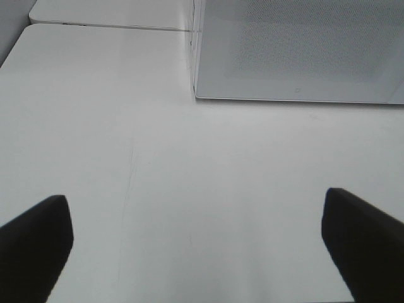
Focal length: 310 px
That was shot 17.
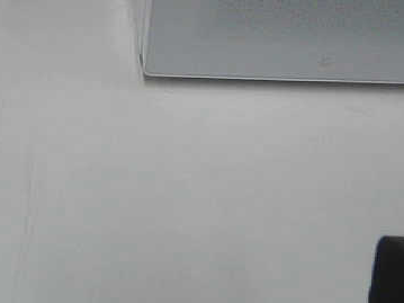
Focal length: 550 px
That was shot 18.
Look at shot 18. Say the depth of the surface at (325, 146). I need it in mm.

515

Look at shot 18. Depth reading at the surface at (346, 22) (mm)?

515

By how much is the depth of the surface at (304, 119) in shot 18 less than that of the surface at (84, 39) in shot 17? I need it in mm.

119

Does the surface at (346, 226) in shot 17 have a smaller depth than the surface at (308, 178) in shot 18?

yes

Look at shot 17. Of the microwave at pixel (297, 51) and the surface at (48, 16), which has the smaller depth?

microwave at pixel (297, 51)

